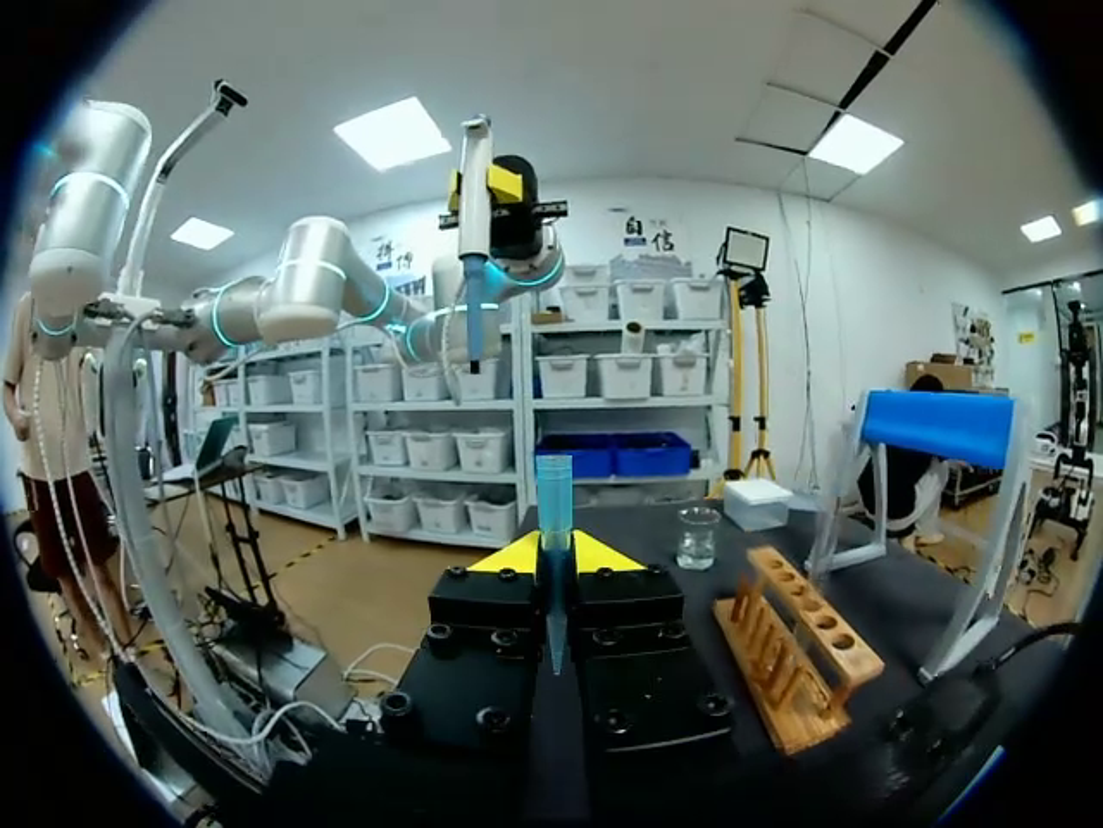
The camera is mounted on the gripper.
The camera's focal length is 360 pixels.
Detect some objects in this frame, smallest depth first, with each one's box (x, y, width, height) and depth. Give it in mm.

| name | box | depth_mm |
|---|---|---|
| white storage bin | [595, 354, 60, 46] | 1862 |
| white storage bin | [672, 278, 50, 41] | 1865 |
| blue storage bin | [614, 433, 79, 43] | 1877 |
| white storage bin | [657, 354, 51, 43] | 1886 |
| blue storage bin | [536, 435, 78, 45] | 1920 |
| white storage bin | [615, 281, 50, 42] | 1942 |
| white storage bin | [536, 355, 53, 43] | 1992 |
| white storage bin | [455, 428, 59, 46] | 2013 |
| white storage bin | [558, 285, 52, 38] | 2024 |
| white storage bin | [365, 495, 52, 38] | 2067 |
| white storage bin | [405, 431, 53, 40] | 2067 |
| white storage bin | [467, 499, 50, 44] | 2071 |
| white storage bin | [412, 495, 55, 40] | 2089 |
| white storage bin | [402, 364, 46, 38] | 2107 |
| white storage bin | [355, 364, 47, 38] | 2109 |
| white storage bin | [365, 430, 43, 36] | 2169 |
| white storage bin | [246, 376, 45, 29] | 2184 |
| white storage bin | [248, 423, 48, 32] | 2224 |
| white storage bin | [281, 473, 48, 36] | 2305 |

